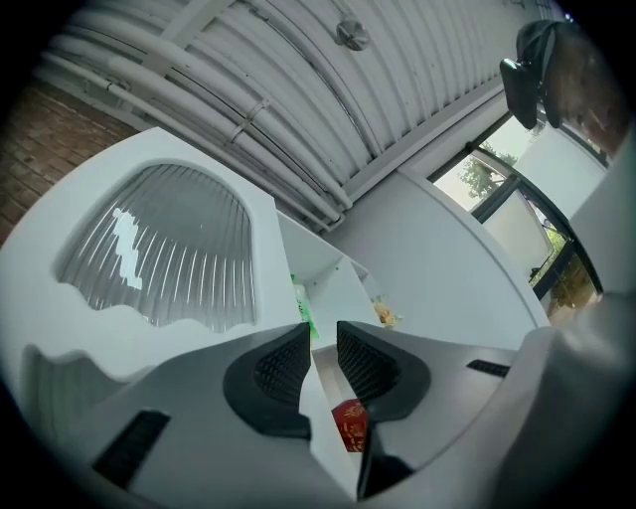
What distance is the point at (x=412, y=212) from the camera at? 111.0cm.
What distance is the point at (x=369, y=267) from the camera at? 118.6cm.
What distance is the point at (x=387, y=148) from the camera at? 134.2cm.
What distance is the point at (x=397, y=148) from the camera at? 124.9cm.
